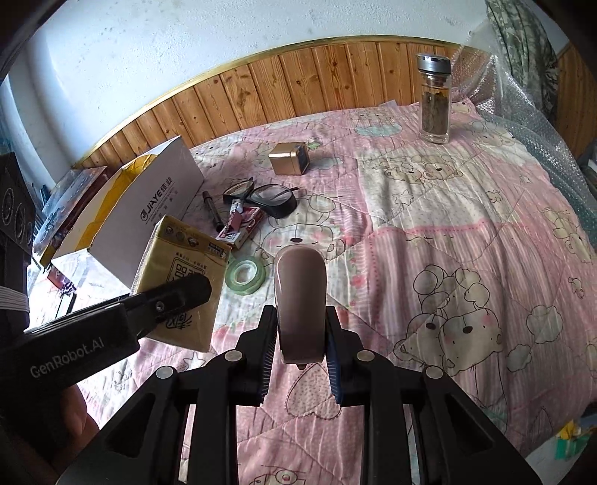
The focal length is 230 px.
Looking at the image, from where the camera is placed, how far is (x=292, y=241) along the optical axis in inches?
10.98

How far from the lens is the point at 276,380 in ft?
0.588

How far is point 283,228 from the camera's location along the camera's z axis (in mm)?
301

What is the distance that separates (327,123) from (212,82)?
37.8 cm

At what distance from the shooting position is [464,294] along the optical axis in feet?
0.591

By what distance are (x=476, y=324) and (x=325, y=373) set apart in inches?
5.84

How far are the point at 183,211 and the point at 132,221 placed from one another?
131 mm

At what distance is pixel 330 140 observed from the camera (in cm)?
43.8

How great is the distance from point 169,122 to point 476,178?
85.9 centimetres

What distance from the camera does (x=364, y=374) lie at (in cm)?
7.2

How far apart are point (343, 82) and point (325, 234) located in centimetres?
53.3

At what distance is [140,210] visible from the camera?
0.925 ft

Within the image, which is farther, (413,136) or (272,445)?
(413,136)

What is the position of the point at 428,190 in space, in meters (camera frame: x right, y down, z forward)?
(0.186, -0.089, 0.282)

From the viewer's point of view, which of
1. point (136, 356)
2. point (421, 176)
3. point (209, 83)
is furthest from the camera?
point (209, 83)

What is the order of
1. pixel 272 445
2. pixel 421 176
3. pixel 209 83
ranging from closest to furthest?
pixel 272 445, pixel 421 176, pixel 209 83

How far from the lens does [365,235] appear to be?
0.849ft

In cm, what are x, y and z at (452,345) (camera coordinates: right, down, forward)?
(13.6, 8.2, 15.6)

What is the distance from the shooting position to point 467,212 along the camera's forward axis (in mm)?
240

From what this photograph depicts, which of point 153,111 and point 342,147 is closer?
point 342,147

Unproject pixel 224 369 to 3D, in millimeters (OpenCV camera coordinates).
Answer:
(-26, 41, 70)

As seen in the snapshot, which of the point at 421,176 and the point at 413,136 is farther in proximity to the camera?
the point at 413,136

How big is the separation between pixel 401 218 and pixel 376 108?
47.9 cm
